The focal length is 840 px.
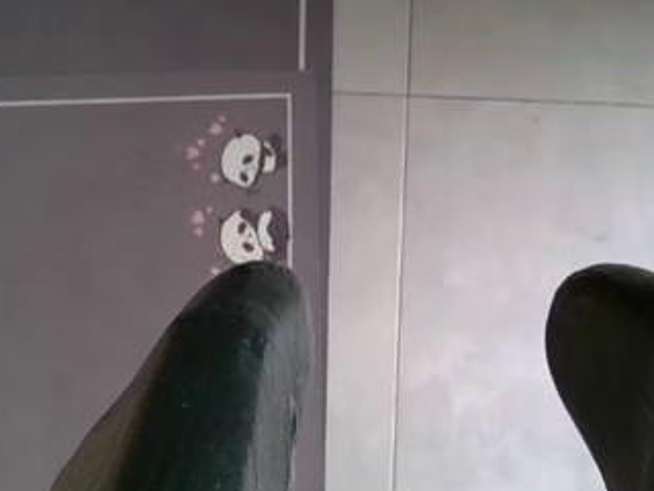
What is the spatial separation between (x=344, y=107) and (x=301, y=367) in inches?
25.28

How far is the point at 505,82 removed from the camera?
2.380 ft

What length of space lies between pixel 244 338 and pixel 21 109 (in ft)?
2.401

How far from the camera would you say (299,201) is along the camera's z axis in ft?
2.330

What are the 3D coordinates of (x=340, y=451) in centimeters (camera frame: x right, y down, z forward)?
(1.1, 17.0, 68.1)

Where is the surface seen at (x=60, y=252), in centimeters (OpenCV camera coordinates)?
(-22.8, 0.6, 71.8)

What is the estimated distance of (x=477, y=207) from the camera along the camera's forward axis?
0.705 m

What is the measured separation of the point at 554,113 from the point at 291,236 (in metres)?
0.259

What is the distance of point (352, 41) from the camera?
2.409ft

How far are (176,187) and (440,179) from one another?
0.749 feet

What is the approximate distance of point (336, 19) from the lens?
73.9 cm

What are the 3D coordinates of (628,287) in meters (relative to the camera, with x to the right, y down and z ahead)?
(0.033, 0.005, 0.087)

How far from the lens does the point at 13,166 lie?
0.736 meters

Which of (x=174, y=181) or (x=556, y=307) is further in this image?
(x=174, y=181)

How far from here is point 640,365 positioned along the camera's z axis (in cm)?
7.8

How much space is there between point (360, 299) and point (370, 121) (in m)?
0.157

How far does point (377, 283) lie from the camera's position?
699mm

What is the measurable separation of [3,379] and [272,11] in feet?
1.294

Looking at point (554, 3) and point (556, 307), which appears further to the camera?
point (554, 3)

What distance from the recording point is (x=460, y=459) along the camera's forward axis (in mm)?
675
